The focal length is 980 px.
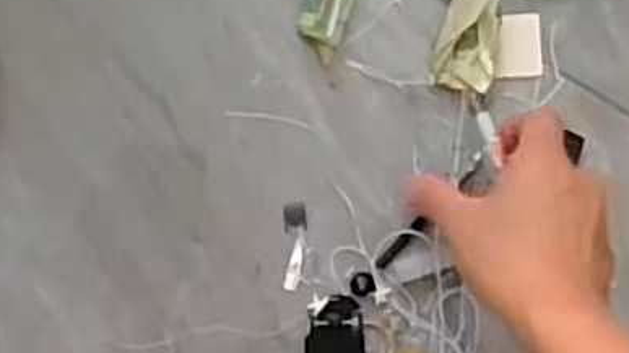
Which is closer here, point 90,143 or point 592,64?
point 90,143

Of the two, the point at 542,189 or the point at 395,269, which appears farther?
the point at 395,269

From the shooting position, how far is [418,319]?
0.535 meters

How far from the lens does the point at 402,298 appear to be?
534 millimetres

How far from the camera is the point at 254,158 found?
52.4 centimetres

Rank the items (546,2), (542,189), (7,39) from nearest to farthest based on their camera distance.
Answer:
(542,189) → (7,39) → (546,2)

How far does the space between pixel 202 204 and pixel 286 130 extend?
6.0 centimetres

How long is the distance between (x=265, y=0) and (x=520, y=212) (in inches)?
7.14

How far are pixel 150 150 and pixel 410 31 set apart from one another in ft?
0.518

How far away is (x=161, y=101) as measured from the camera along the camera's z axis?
0.515 meters

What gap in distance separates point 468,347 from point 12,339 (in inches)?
9.58

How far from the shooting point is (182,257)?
51.6cm

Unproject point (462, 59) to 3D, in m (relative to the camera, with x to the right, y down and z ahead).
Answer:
(0.080, -0.064, 0.531)

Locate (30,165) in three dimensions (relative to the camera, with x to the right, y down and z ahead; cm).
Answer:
(-14.8, -0.6, 50.1)

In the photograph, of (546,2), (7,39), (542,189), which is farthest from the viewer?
(546,2)

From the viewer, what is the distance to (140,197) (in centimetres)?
51.2

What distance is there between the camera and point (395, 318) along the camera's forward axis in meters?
0.533

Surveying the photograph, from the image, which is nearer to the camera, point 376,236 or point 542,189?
point 542,189

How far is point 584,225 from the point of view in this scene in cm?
45.5

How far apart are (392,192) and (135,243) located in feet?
0.462

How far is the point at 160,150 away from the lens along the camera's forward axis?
0.514 m

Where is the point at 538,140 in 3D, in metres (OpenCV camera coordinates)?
(0.109, -0.018, 0.477)

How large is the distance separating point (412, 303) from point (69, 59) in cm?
22.5
